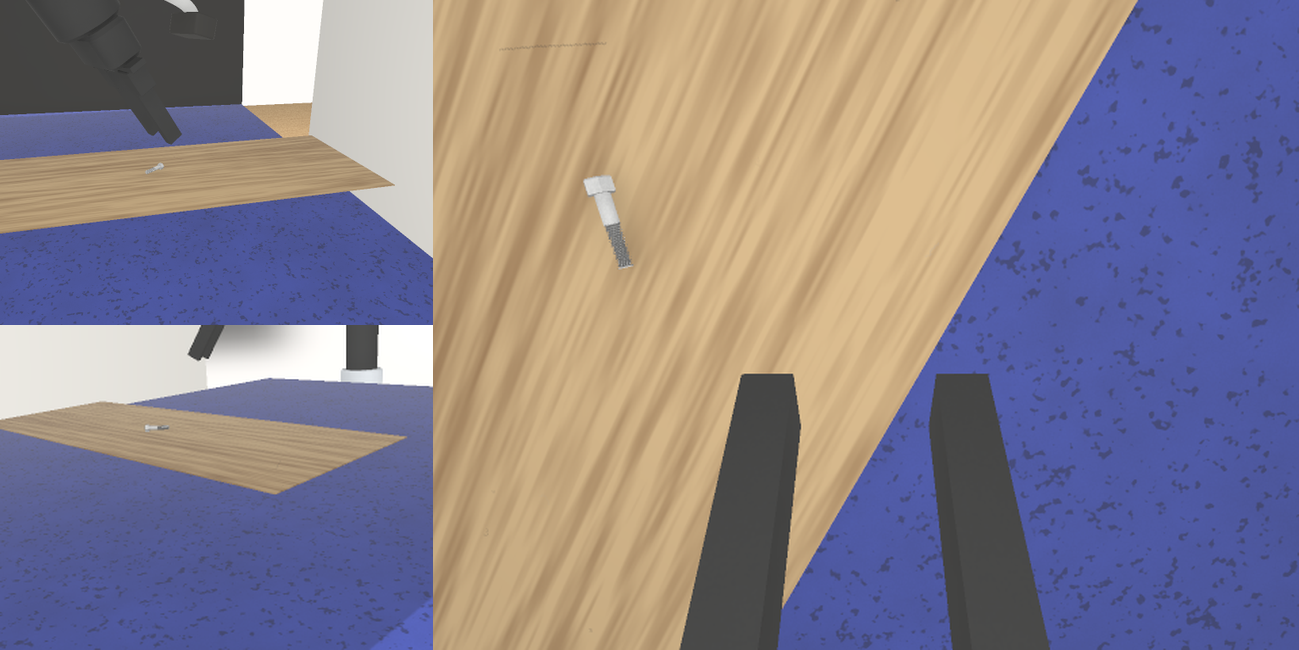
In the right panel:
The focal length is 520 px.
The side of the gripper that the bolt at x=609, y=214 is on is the left.
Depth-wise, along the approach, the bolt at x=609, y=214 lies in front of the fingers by 9.5 cm.
